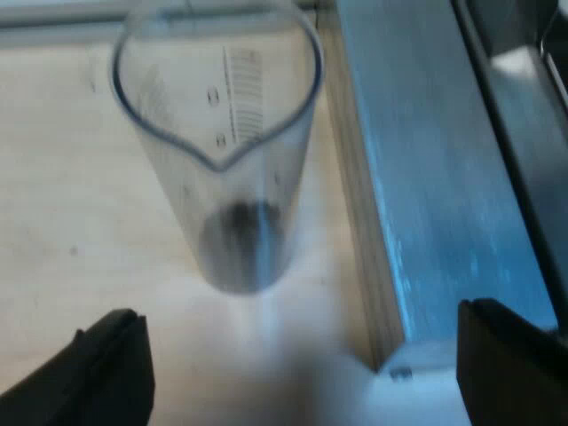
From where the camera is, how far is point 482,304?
111 mm

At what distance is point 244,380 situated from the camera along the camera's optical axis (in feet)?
0.690

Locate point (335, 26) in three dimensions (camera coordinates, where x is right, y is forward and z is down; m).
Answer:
(0.020, 0.242, -0.090)

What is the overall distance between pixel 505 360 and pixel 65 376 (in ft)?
0.248

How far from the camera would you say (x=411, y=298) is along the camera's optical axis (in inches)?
6.88

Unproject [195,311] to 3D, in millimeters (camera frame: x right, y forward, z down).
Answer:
(-39, 222, 35)

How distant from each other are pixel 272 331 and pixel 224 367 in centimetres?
2.4

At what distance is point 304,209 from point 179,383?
3.65 inches

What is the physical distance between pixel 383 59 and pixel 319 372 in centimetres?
12.9

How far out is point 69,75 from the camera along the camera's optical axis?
0.907ft

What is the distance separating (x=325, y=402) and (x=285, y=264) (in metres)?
0.057

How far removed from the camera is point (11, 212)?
24.0cm

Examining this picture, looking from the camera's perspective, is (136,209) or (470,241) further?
(136,209)

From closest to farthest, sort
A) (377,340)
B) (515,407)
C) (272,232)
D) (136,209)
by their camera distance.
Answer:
(515,407), (272,232), (377,340), (136,209)

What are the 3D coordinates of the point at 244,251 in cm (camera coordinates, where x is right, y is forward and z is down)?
(-1.6, 18.2, 0.9)

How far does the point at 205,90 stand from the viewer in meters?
0.184

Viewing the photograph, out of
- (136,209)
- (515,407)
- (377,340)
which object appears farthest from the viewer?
(136,209)

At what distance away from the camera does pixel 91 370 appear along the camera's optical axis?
0.297ft

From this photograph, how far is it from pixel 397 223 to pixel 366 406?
74 mm

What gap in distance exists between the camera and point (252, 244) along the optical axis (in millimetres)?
178

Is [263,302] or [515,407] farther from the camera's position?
[263,302]

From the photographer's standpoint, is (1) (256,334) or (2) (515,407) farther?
(1) (256,334)

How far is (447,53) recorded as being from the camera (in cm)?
22.2
